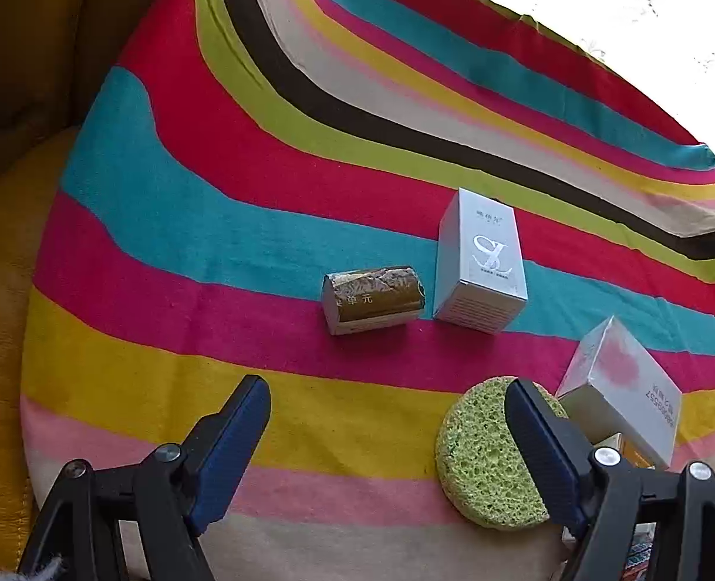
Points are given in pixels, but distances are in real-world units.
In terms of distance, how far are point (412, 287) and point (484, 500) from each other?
0.105 meters

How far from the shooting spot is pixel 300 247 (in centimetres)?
20.6

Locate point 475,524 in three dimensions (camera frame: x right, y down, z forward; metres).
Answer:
(0.052, 0.108, 0.135)

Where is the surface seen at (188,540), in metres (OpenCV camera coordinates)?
(-0.032, 0.046, 0.049)

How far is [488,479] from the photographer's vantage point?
13.6 centimetres

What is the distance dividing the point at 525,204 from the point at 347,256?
18.5 centimetres

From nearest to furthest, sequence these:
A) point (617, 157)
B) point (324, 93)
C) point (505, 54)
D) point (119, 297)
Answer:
point (119, 297) < point (324, 93) < point (505, 54) < point (617, 157)

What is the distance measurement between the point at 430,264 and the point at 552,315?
9.3cm

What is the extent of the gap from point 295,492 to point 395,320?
0.093m

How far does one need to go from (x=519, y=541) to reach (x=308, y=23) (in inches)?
17.45

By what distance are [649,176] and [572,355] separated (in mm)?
490

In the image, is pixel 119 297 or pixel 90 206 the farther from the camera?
pixel 119 297

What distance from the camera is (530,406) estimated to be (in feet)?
0.297

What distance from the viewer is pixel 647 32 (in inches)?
13.15

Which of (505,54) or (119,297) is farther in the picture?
(505,54)

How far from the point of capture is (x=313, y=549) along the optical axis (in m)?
0.118

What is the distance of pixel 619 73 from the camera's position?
1.354 feet

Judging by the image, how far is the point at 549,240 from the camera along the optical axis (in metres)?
0.271

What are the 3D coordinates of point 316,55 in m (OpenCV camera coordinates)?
(-0.044, -0.225, 0.294)

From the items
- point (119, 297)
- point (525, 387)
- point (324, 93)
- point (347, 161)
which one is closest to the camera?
point (525, 387)

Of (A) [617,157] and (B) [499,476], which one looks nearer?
(B) [499,476]

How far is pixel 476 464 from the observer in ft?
0.457

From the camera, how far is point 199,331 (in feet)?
0.532
